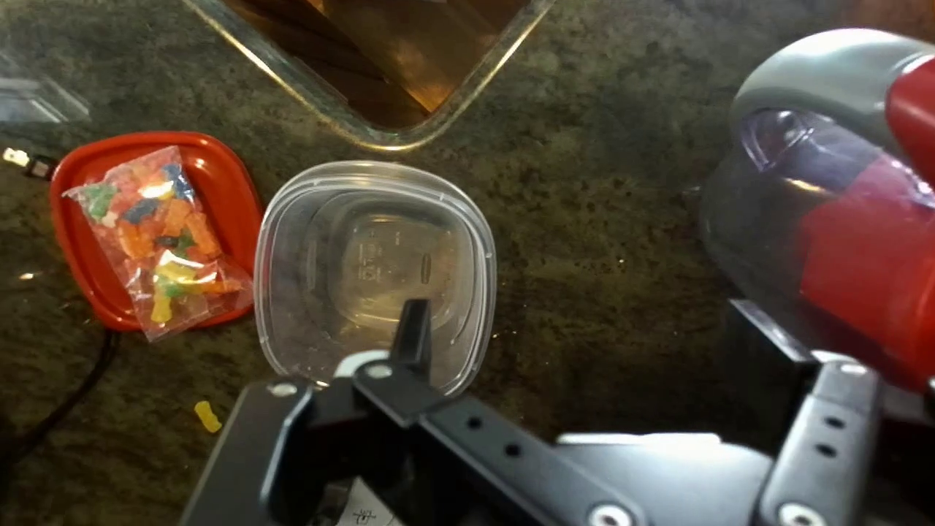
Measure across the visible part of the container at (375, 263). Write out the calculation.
Actual size ~ 15.5 cm
Edges: (256, 261), (496, 287)
Size in pixels = sqrt((496 - 256)**2 + (287 - 261)**2) = 241 px
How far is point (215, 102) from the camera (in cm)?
40.6
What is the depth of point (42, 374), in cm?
47.8
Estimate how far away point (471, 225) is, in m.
0.332
